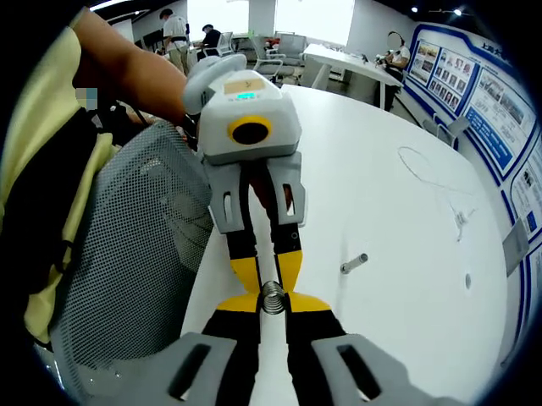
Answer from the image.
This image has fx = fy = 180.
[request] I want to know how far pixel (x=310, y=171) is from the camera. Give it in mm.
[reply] 337
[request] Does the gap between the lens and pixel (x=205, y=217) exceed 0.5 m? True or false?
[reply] false
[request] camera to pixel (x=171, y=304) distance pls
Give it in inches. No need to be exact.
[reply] 8
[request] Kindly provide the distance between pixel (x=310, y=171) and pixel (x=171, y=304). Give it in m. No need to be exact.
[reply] 0.34
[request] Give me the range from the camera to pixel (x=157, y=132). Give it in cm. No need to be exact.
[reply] 18
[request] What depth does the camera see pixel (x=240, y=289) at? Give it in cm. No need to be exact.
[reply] 22
